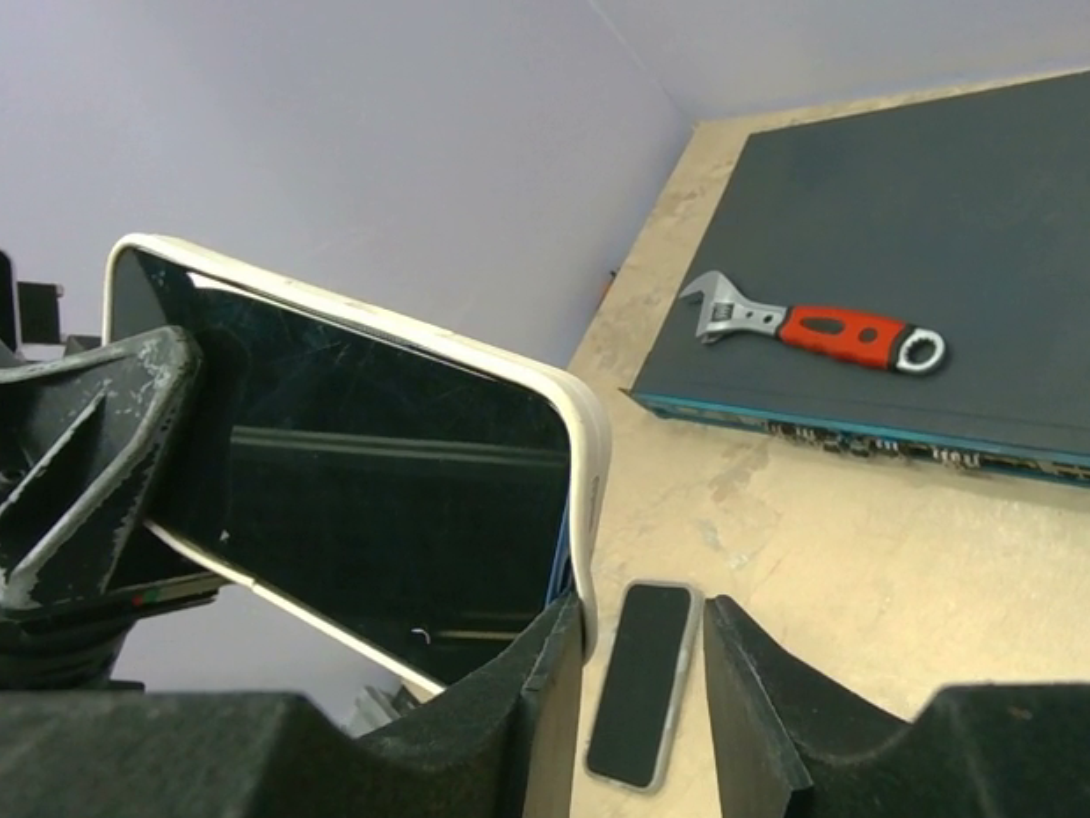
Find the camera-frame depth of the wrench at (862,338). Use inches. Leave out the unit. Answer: 20.8
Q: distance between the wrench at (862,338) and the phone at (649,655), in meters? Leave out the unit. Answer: 0.282
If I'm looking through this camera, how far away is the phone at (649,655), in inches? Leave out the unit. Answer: 22.9
